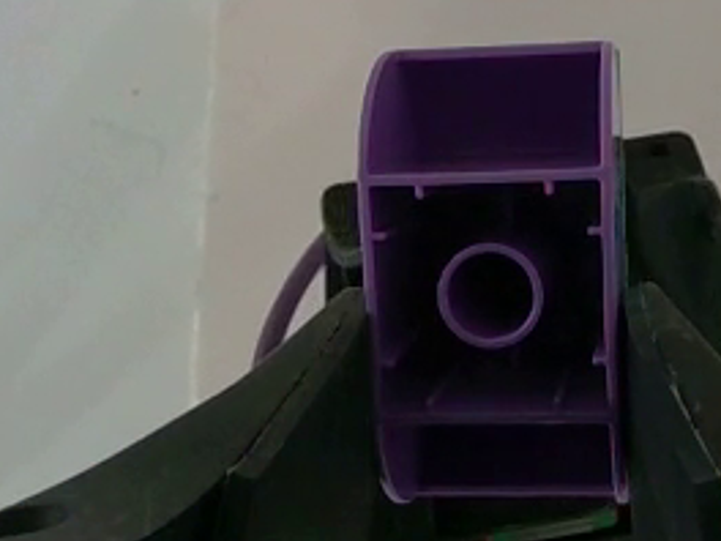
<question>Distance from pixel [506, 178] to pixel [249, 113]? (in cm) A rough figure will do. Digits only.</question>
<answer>64</answer>
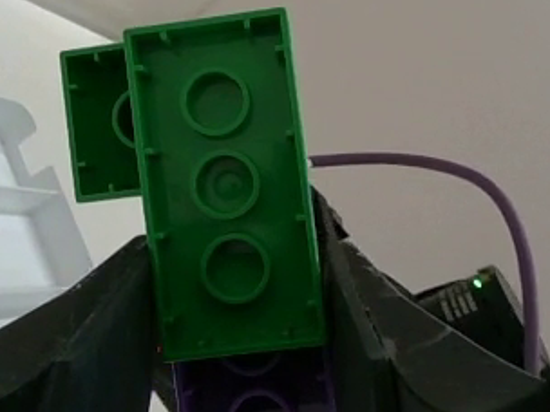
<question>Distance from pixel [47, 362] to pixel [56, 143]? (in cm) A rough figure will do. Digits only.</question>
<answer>59</answer>
